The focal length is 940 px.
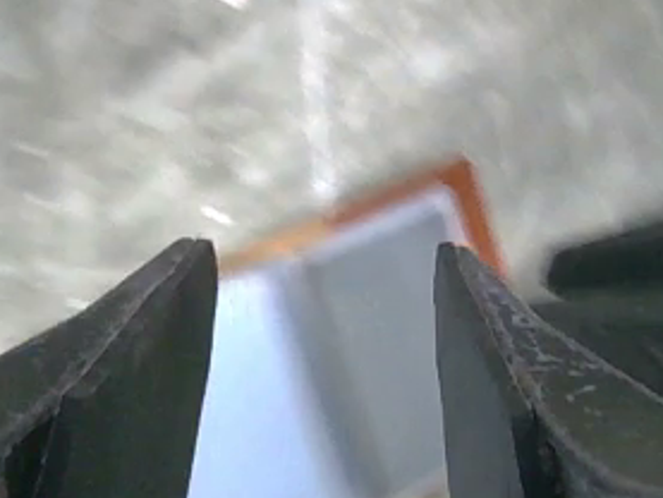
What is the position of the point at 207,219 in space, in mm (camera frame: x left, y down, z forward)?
(38, -10, 288)

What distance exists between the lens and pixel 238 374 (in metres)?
0.288

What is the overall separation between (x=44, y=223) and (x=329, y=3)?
0.371ft

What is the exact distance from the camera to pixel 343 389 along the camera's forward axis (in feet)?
1.008

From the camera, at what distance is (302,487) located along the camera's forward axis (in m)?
0.303

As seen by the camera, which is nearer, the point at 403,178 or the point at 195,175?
the point at 195,175

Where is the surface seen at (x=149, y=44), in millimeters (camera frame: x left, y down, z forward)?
(54, -61, 274)

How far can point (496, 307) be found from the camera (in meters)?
0.119

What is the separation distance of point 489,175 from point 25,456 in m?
0.274

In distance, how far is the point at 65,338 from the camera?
10.7 centimetres

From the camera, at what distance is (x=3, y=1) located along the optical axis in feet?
0.835

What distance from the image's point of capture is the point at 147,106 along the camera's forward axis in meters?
0.276

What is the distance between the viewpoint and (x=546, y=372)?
94 millimetres

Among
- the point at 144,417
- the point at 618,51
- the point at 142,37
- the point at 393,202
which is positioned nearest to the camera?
the point at 144,417

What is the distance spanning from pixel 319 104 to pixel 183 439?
186 millimetres

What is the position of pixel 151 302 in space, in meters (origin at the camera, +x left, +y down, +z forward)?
(0.022, 0.007, 0.120)

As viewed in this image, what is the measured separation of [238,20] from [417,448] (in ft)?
0.505

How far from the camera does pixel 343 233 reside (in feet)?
1.011

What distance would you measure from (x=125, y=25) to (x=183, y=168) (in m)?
0.046

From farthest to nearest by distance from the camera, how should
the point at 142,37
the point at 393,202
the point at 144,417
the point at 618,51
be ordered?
1. the point at 618,51
2. the point at 393,202
3. the point at 142,37
4. the point at 144,417

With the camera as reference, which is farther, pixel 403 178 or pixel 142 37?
pixel 403 178

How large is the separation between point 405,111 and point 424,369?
0.290 feet

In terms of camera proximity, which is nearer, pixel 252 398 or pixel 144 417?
pixel 144 417
